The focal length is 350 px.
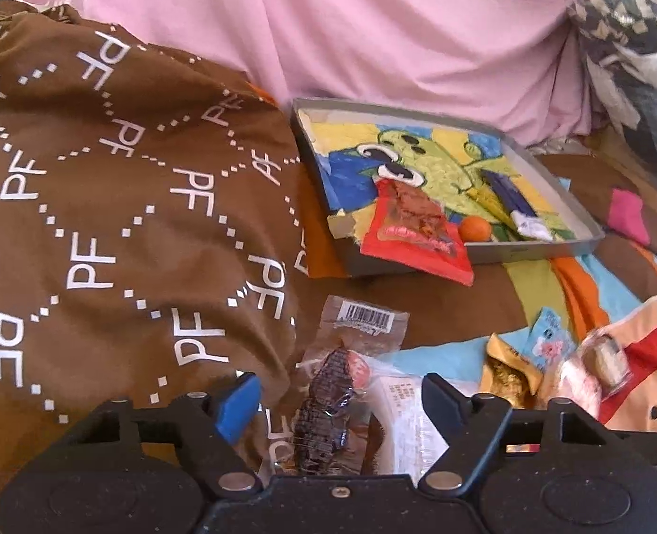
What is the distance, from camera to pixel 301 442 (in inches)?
5.98

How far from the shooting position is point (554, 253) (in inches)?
12.79

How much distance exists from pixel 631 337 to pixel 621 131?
41.1cm

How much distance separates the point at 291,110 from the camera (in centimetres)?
37.4

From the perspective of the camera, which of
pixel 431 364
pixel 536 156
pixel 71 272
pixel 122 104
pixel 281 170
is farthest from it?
pixel 536 156

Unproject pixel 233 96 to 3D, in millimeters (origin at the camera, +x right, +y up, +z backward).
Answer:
(-66, 119, -219)

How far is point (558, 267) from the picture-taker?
0.337m

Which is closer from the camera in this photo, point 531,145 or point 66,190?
point 66,190

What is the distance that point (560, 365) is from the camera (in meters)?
0.240

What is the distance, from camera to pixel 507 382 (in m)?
0.233

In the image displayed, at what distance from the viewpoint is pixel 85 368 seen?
0.419ft

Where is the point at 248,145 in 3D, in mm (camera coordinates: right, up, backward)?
(-61, 94, -255)

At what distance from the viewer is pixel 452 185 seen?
1.278 feet

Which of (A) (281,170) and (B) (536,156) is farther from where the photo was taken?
(B) (536,156)

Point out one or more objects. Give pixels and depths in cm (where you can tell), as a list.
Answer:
- small light-blue packet (550, 338): 27.6 cm
- blue stick packet (512, 196): 35.7 cm
- orange ball (475, 229): 28.4 cm
- grey tray (540, 253): 31.5 cm
- red packet (413, 234): 25.1 cm
- dark snack (328, 394)

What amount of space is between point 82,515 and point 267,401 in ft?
0.413

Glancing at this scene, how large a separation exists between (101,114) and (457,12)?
475 mm

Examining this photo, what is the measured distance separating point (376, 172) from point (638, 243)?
1.312 ft
